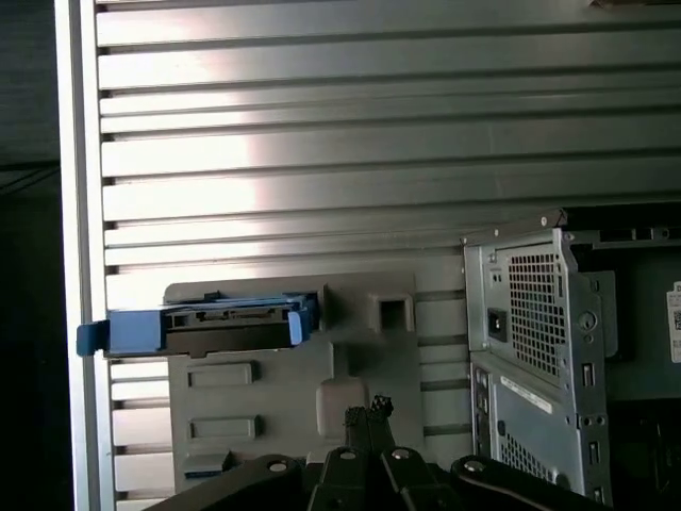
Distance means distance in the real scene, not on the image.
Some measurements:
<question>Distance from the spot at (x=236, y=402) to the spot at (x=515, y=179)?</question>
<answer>31.2 centimetres</answer>
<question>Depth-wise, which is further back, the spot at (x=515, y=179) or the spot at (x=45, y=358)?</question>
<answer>the spot at (x=45, y=358)</answer>
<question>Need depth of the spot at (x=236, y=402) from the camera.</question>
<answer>35.6 centimetres</answer>
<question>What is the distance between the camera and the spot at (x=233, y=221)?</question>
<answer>37.0 centimetres</answer>
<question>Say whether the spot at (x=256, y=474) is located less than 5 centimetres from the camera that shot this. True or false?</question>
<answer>false</answer>
